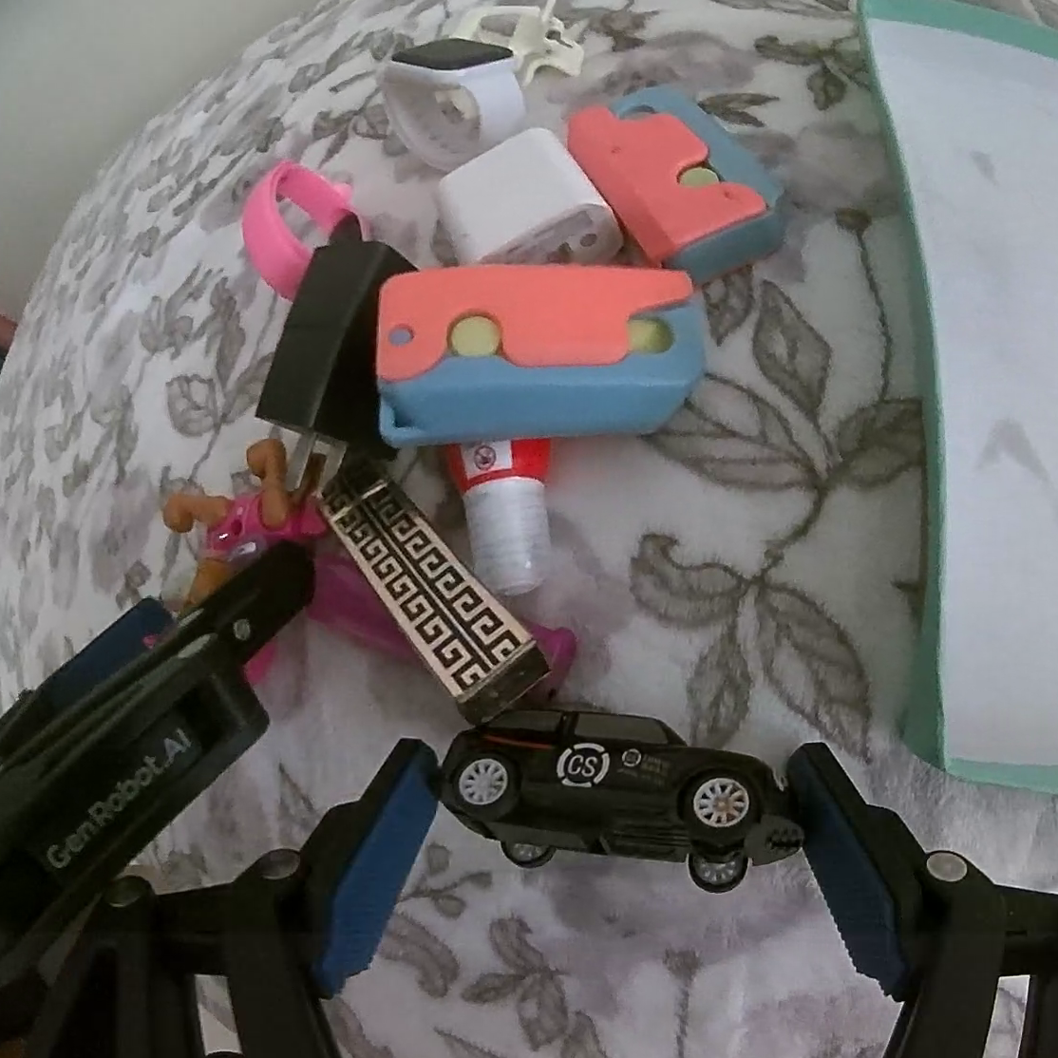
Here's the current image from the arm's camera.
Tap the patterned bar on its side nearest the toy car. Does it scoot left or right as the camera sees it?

Left.

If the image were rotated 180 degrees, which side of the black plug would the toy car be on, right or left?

Left.

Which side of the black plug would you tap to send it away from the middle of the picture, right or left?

Right.

